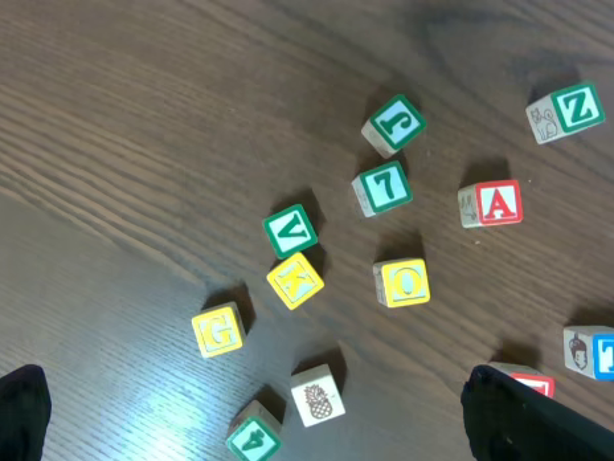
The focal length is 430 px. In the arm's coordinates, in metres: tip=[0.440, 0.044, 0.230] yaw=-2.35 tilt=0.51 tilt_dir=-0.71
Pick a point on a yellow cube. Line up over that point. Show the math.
Yellow cube: at (294, 278)
Going straight down, the gripper lands at: (262, 298)
Gap right in the image ≈ 0.022 m
Gap up in the image ≈ 0.016 m
Image right, in the arm's axes = (cos(yaw), sin(yaw)) = (cos(-2.35), sin(-2.35)) = (-0.703, -0.711)
Image up, in the arm's axes = (-sin(yaw), cos(yaw)) = (0.711, -0.703)
Move = gap right × image right + gap up × image up = 0.022 × (-0.703, -0.711) + 0.016 × (0.711, -0.703) = (-0.004, -0.027) m
New position = tip + move = (0.440, 0.044) + (-0.004, -0.027) = (0.436, 0.017) m
Distance to move = √((-0.004)² + (-0.027)²) = 0.027 m
Already lined up (within 0.02 m)? 0.027 ≥ 0.02, so no
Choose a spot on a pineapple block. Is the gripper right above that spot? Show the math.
Pineapple block: at (315, 391)
Going straight down, the gripper lands at: (262, 298)
Gap right in the image ≈ 0.038 m
Gap up in the image ≈ -0.061 m
Image right, in the arm's axes = (cos(yaw), sin(yaw)) = (cos(-2.35), sin(-2.35)) = (-0.703, -0.711)
Image up, in the arm's axes = (-sin(yaw), cos(yaw)) = (0.711, -0.703)
Move = gap right × image right + gap up × image up = 0.038 × (-0.703, -0.711) + (-0.061) × (0.711, -0.703) = (-0.070, 0.016) m
New position = tip + move = (0.440, 0.044) + (-0.070, 0.016) = (0.370, 0.060) m
Distance to move = √((-0.070)² + 0.016²) = 0.072 m
Lined up (within 0.02 m)? 0.072 ≥ 0.02, so no
